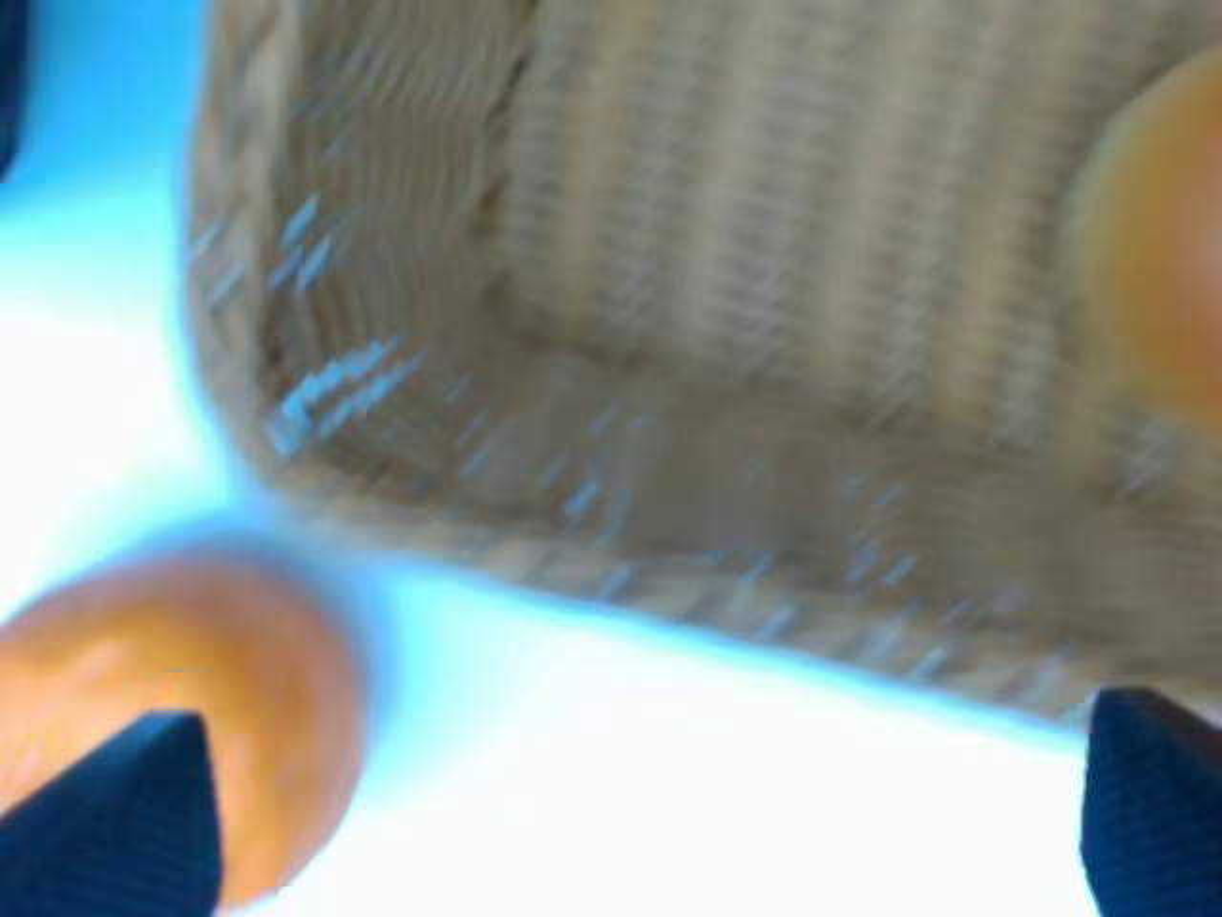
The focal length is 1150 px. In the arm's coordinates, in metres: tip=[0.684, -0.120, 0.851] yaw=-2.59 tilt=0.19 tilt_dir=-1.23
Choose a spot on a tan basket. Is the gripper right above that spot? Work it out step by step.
Tan basket: pixel (764, 344)
Where the gripper would land: (621, 590)
Offset right in the picture ≈ 0.032 m
Offset up in the picture ≈ 0.032 m
Picture right, in the arm's axes = (cos(yaw), sin(yaw)) = (cos(-2.59), sin(-2.59)) = (-0.852, -0.524)
Picture up, in the arm's axes = (-sin(yaw), cos(yaw)) = (0.524, -0.852)
Move = offset right * picture right + offset up * picture up = 0.032 * (-0.852, -0.524) + 0.032 * (0.524, -0.852) = (-0.010, -0.044) m
Target = tip + move = (0.684, -0.120) + (-0.010, -0.044) = (0.674, -0.164) m
Length of the move = sqrt((-0.010)^2 + (-0.044)^2) = 0.045 m
Lined up (within 0.02 m)? 0.045 >= 0.02, so no
